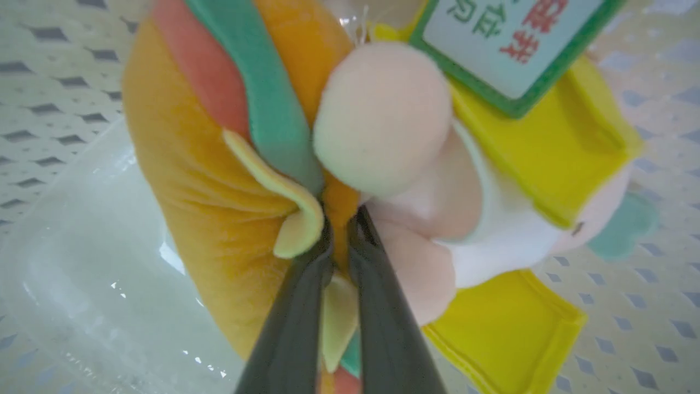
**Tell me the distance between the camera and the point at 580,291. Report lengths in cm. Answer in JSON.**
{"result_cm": 17.6}

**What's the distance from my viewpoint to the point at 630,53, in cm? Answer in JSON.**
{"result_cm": 12.5}

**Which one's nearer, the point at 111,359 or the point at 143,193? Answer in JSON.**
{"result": "point at 143,193"}

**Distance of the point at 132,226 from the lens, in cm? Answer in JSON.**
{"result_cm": 12.6}

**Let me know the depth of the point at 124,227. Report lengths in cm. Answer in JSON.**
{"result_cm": 12.5}

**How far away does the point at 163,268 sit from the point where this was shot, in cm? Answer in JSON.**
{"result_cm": 13.7}

